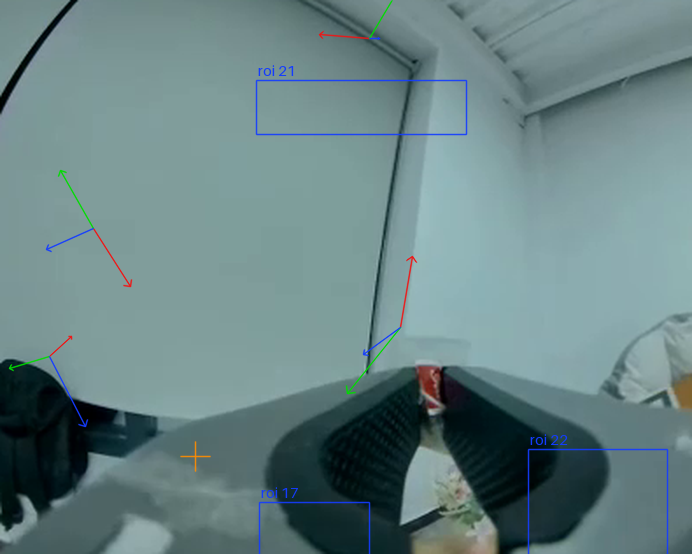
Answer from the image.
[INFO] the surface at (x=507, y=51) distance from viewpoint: 44.9 inches
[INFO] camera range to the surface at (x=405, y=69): 49.3 inches
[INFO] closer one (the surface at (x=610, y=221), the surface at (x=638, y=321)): the surface at (x=638, y=321)
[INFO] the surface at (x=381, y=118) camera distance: 47.0 inches
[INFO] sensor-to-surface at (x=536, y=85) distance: 49.8 inches
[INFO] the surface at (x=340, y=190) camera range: 44.2 inches
